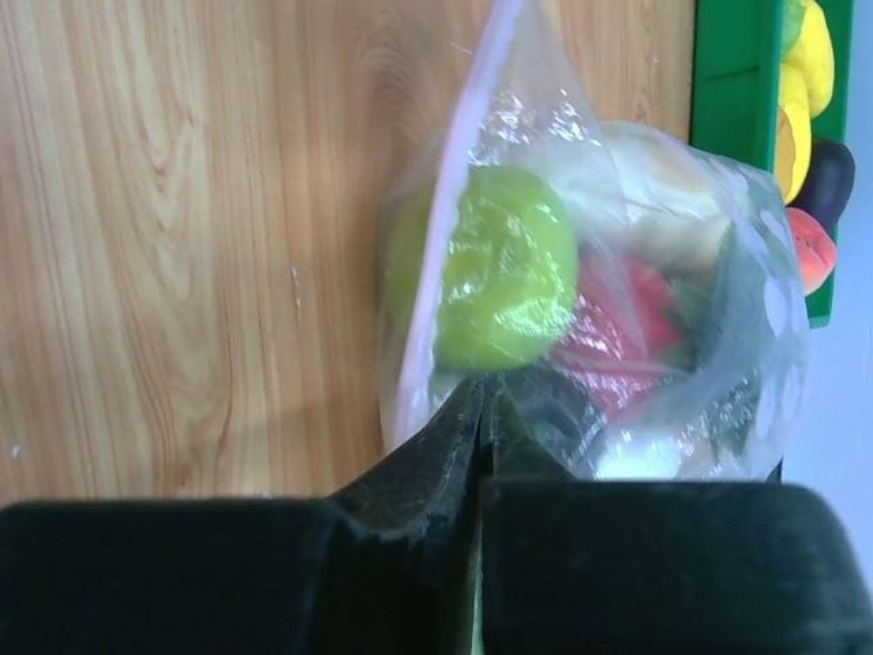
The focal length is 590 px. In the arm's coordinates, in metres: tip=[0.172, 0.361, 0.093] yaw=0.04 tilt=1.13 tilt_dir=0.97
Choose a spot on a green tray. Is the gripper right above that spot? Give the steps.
Green tray: at (735, 103)
Going straight down, the gripper lands at: (407, 383)
Gap right in the picture: about 0.308 m
Gap up in the picture: about 0.153 m
Picture right, in the arm's axes = (cos(yaw), sin(yaw)) = (cos(0.04), sin(0.04)) = (0.999, 0.040)
Picture up, in the arm's axes = (-sin(yaw), cos(yaw)) = (-0.040, 0.999)
Move = gap right * picture right + gap up * picture up = 0.308 * (0.999, 0.040) + 0.153 * (-0.040, 0.999) = (0.302, 0.165) m
Goal = tip + move = (0.172, 0.361) + (0.302, 0.165) = (0.474, 0.526) m
Length of the move = sqrt(0.302^2 + 0.165^2) = 0.344 m
Lined up (within 0.02 m)? 0.344 >= 0.02, so no
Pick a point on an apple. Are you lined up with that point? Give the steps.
Apple: at (510, 266)
Going straight down, the gripper lands at: (407, 383)
Gap right in the picture: about 0.036 m
Gap up in the picture: about 0.035 m
Picture right, in the arm's axes = (cos(yaw), sin(yaw)) = (cos(0.04), sin(0.04)) = (0.999, 0.040)
Picture up, in the arm's axes = (-sin(yaw), cos(yaw)) = (-0.040, 0.999)
Move = gap right * picture right + gap up * picture up = 0.036 * (0.999, 0.040) + 0.035 * (-0.040, 0.999) = (0.035, 0.036) m
Goal = tip + move = (0.172, 0.361) + (0.035, 0.036) = (0.207, 0.397) m
Length of the move = sqrt(0.035^2 + 0.036^2) = 0.050 m
Lined up (within 0.02 m)? 0.050 >= 0.02, so no
